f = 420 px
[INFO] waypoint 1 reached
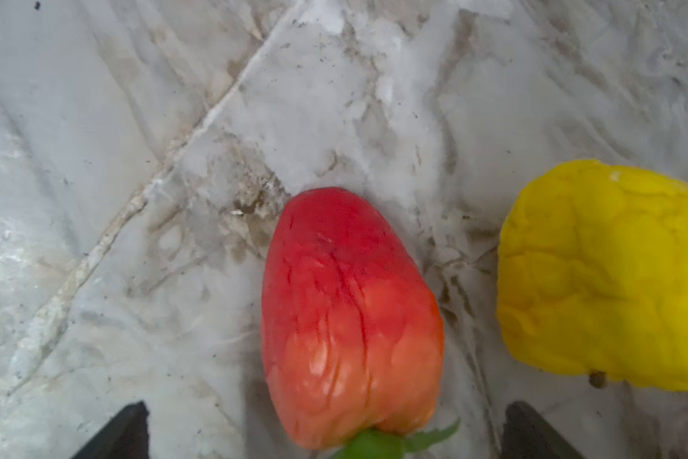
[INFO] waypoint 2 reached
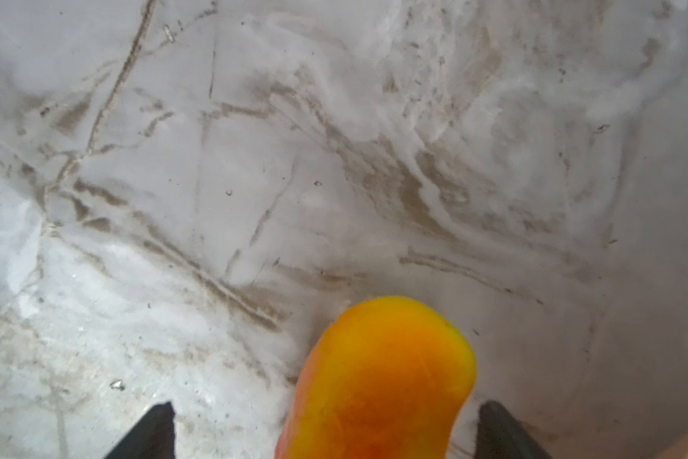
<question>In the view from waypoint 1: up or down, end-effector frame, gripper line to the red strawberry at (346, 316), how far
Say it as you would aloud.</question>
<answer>One centimetre up</answer>
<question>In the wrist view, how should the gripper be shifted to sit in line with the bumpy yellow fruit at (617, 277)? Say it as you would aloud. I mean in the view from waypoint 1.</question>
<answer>Eight centimetres right and two centimetres up</answer>
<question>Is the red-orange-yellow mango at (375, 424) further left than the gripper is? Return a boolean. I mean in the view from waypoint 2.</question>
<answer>False</answer>
